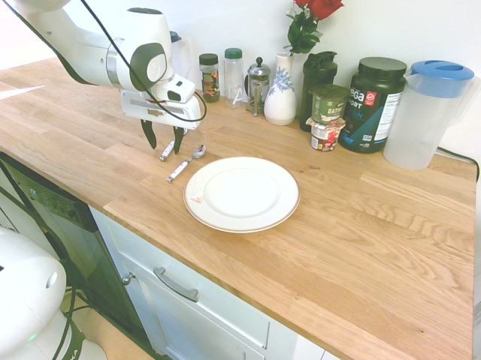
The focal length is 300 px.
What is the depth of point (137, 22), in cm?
54.8
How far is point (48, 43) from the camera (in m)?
0.50
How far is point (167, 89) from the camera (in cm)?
65.0
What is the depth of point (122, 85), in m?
0.55
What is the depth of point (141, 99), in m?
0.70
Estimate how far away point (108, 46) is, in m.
0.53
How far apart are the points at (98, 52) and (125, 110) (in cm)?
22.3
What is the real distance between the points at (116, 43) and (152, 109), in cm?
20.1
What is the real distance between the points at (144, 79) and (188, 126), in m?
0.19
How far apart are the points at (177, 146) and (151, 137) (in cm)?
7.5
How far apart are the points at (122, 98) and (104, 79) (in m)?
0.17
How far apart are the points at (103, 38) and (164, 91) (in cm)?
15.3
